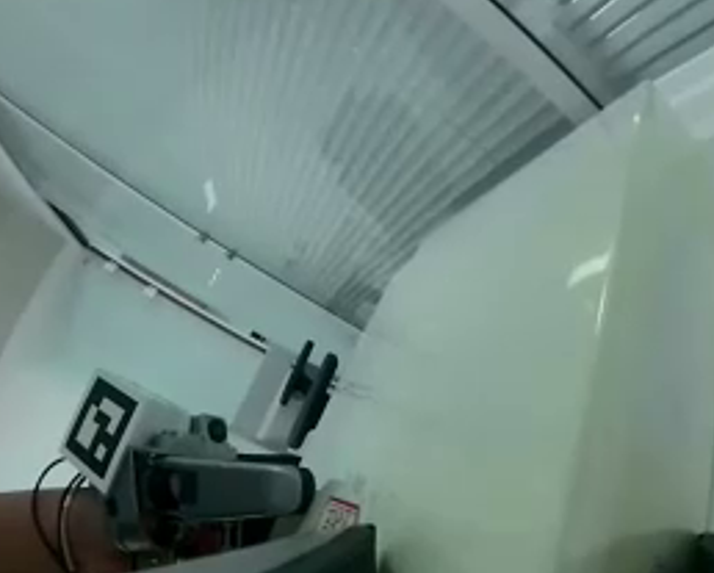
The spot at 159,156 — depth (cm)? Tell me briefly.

It's 97.4 cm away.

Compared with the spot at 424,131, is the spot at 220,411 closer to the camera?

No.

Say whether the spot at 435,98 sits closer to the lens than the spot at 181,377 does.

Yes.

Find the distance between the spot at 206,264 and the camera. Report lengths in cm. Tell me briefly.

I'd say 146.9 cm.

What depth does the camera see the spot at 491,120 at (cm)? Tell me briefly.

Looks like 44.0 cm.

